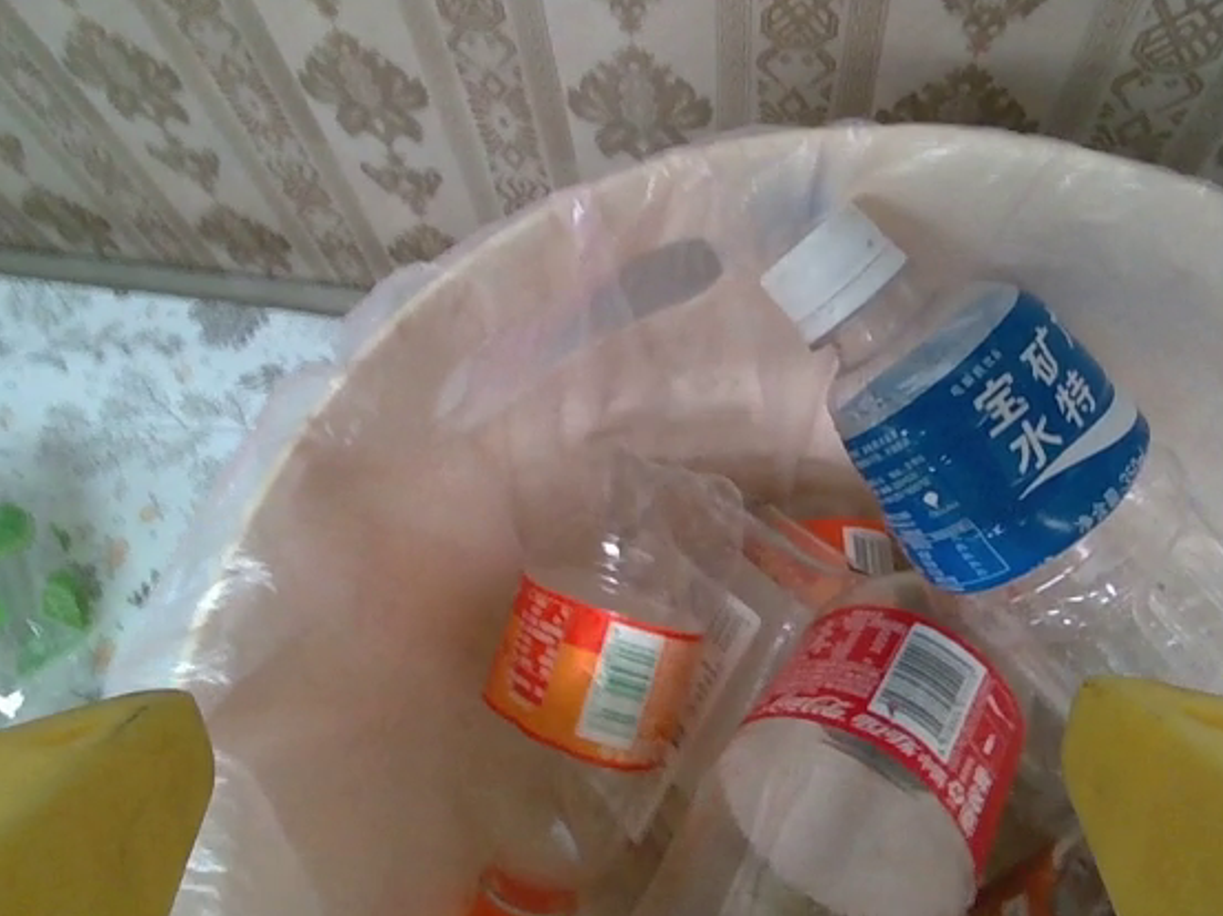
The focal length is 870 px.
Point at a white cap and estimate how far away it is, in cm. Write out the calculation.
Pixel: (843, 262)
Edge pixels: (788, 315), (877, 226)
Apparent size = √((877 - 788)² + (315 - 226)²) = 126 px
True size ≈ 3.0 cm
Depth = focal length · true size / apparent size = 870 · 3.0 / 126 = 20.7 cm
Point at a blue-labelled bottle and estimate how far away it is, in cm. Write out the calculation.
Pixel: (1025, 485)
Edge pixels: (929, 578), (1138, 411)
Apparent size = √((1138 - 929)² + (578 - 411)²) = 268 px
True size ≈ 5.9 cm
Depth = focal length · true size / apparent size = 870 · 5.9 / 268 = 19.2 cm
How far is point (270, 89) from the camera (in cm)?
44.4
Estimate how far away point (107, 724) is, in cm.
8.0
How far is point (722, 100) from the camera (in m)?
0.390
